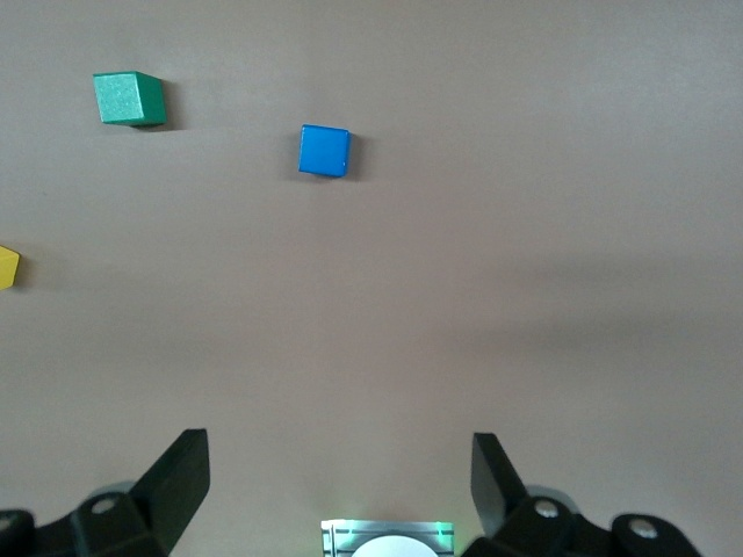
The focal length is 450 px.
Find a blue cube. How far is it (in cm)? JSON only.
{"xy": [323, 150], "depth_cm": 48.6}
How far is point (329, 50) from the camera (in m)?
0.502
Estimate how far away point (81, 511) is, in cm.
10.3
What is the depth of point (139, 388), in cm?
62.7
